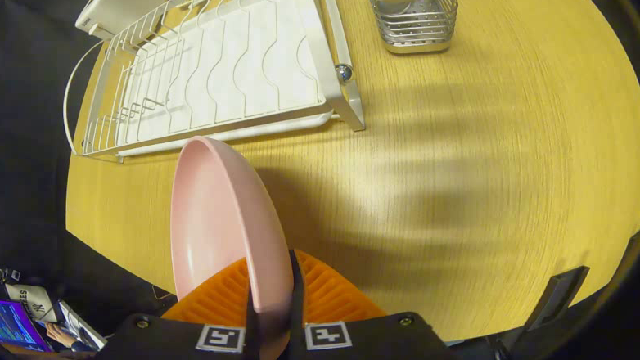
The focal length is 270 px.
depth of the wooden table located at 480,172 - 7.9 inches
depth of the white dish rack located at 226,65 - 12.2 inches
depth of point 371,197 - 9.2 inches
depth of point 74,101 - 23.5 inches
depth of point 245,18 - 12.4 inches
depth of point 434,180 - 8.5 inches
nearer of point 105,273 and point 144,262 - Point 144,262
